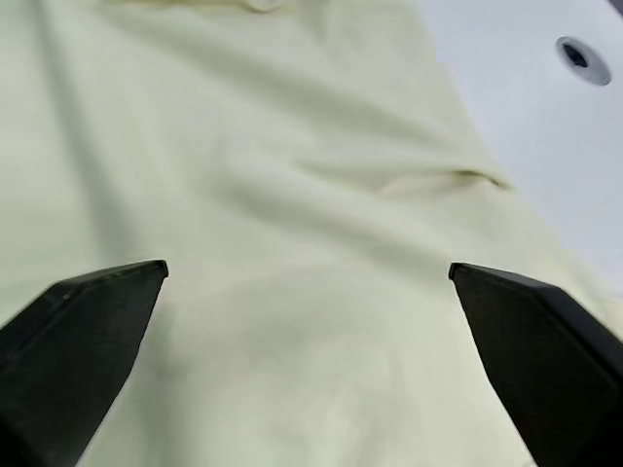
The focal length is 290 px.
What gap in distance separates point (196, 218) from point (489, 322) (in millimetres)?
124

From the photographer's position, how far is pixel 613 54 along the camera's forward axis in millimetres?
286

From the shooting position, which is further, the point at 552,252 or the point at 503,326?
the point at 552,252

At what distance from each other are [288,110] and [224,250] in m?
0.097

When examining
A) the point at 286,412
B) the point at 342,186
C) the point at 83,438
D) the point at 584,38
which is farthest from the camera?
the point at 584,38

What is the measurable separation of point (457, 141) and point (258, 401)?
191 millimetres

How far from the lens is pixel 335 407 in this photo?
0.124 meters

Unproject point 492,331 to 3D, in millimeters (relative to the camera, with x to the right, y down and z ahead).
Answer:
(48, 22, 79)

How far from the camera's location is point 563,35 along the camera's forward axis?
27.6 cm

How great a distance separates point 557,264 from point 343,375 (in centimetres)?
15.1

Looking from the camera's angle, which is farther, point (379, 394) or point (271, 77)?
point (271, 77)

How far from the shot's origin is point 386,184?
0.173 meters

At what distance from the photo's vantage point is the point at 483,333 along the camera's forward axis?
0.272ft

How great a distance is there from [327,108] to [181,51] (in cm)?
9.2

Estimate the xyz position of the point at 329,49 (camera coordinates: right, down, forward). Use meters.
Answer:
(0.012, -0.135, 0.199)

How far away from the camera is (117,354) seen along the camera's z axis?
0.248ft

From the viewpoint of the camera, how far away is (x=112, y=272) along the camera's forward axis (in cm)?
7.9

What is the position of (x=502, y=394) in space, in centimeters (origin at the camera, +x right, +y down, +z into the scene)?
(4.8, 3.6, 7.4)

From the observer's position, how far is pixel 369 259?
0.153 meters

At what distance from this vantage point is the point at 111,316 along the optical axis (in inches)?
2.88

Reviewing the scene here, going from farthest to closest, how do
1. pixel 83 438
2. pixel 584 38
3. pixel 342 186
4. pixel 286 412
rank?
pixel 584 38
pixel 342 186
pixel 286 412
pixel 83 438

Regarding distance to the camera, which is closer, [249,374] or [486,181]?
[249,374]
